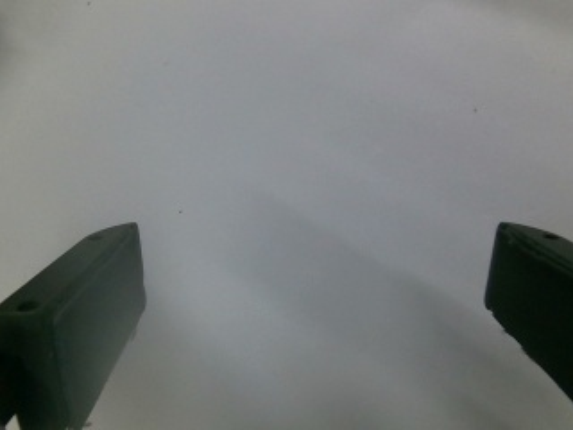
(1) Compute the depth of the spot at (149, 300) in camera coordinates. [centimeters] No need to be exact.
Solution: Its depth is about 15 cm.
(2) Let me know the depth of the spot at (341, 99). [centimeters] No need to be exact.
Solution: 17 cm, roughly.
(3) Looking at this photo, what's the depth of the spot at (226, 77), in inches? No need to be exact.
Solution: Depth: 7 in.
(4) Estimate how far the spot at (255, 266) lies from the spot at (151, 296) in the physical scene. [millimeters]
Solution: They're about 43 mm apart.
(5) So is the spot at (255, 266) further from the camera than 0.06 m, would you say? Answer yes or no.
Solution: Yes.
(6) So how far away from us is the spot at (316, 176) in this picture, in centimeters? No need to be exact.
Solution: Estimated at 16 cm.
